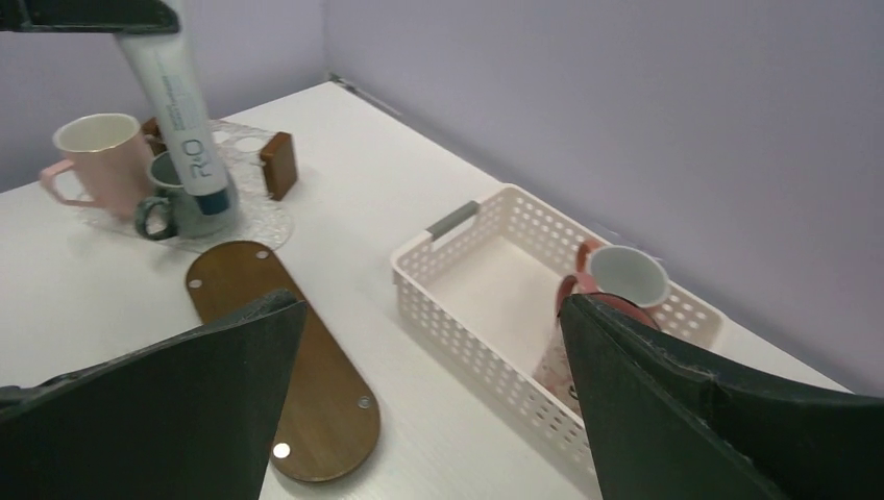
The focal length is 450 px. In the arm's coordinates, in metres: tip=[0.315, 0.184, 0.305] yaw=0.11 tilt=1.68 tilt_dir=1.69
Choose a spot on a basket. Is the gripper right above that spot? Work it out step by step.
Basket: at (469, 344)
Spot straight below the gripper: below the image
Offset right in the image: about 0.053 m
Offset up in the image: about 0.149 m
Image right, in the arm's axes = (cos(yaw), sin(yaw)) = (cos(0.11), sin(0.11)) = (0.994, 0.110)
Image up, in the arm's axes = (-sin(yaw), cos(yaw)) = (-0.110, 0.994)
Move = offset right * image right + offset up * image up = 0.053 * (0.994, 0.110) + 0.149 * (-0.110, 0.994) = (0.036, 0.154) m
Target = tip + move = (0.315, 0.184) + (0.036, 0.154) = (0.351, 0.338) m
Length of the move = sqrt(0.036^2 + 0.154^2) = 0.158 m
Lined up (within 0.02 m)? 0.158 >= 0.02, so no
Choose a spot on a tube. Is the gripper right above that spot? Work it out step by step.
Tube: at (172, 94)
Spot straight below the gripper: below the image
Offset right in the image: about -0.178 m
Offset up in the image: about 0.199 m
Image right, in the arm's axes = (cos(yaw), sin(yaw)) = (cos(0.11), sin(0.11)) = (0.994, 0.110)
Image up, in the arm's axes = (-sin(yaw), cos(yaw)) = (-0.110, 0.994)
Move = offset right * image right + offset up * image up = -0.178 * (0.994, 0.110) + 0.199 * (-0.110, 0.994) = (-0.199, 0.178) m
Target = tip + move = (0.315, 0.184) + (-0.199, 0.178) = (0.116, 0.362) m
Length of the move = sqrt((-0.199)^2 + 0.178^2) = 0.267 m
Lined up (within 0.02 m)? 0.267 >= 0.02, so no
